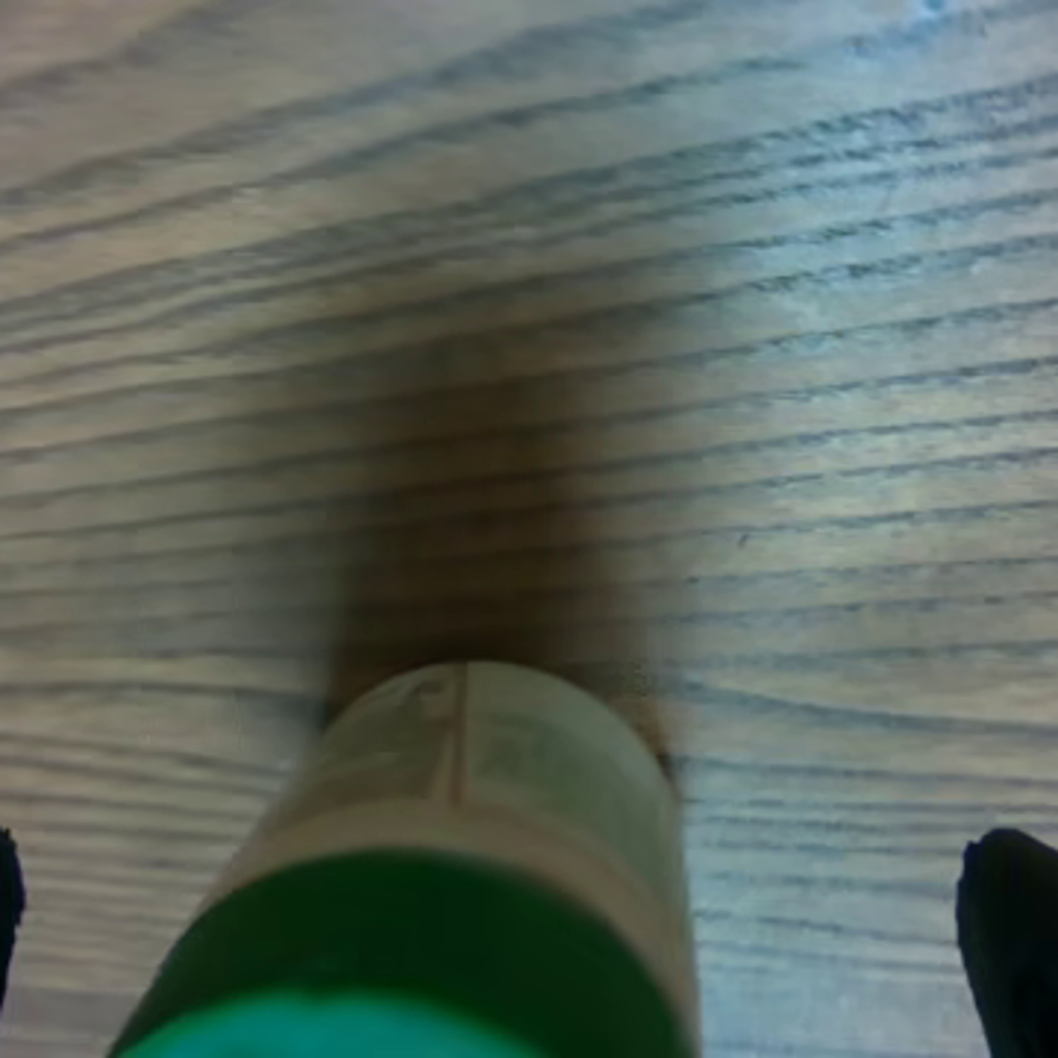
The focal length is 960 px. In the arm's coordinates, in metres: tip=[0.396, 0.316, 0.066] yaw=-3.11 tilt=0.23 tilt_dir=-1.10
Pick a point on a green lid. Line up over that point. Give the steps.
Green lid: pixel (380, 953)
Going straight down, the gripper lands at: (503, 874)
Gap right in the picture ~ -0.010 m
Gap up in the picture ~ -0.003 m
Picture right, in the arm's axes = (cos(yaw), sin(yaw)) = (cos(-3.11), sin(-3.11)) = (-1.000, -0.032)
Picture up, in the arm's axes = (-sin(yaw), cos(yaw)) = (0.032, -1.000)
Move = gap right * picture right + gap up * picture up = -0.010 * (-1.000, -0.032) + (-0.003) * (0.032, -1.000) = (0.010, 0.003) m
Goal = tip + move = (0.396, 0.316) + (0.010, 0.003) = (0.406, 0.319) m
Length of the move = sqrt(0.010**2 + 0.003**2) = 0.010 m
Lined up before the move (within 0.02 m)? 0.010 < 0.02, so yes
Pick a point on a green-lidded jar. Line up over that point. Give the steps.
Green-lidded jar: pixel (445, 915)
Going straight down, the gripper lands at: (503, 874)
Gap right in the picture ~ -0.005 m
Gap up in the picture ~ -0.003 m
Picture right, in the arm's axes = (cos(yaw), sin(yaw)) = (cos(-3.11), sin(-3.11)) = (-1.000, -0.032)
Picture up, in the arm's axes = (-sin(yaw), cos(yaw)) = (0.032, -1.000)
Move = gap right * picture right + gap up * picture up = -0.005 * (-1.000, -0.032) + (-0.003) * (0.032, -1.000) = (0.005, 0.003) m
Goal = tip + move = (0.396, 0.316) + (0.005, 0.003) = (0.401, 0.319) m
Length of the move = sqrt(0.005**2 + 0.003**2) = 0.006 m
Lined up before the move (within 0.02 m)? 0.006 < 0.02, so yes
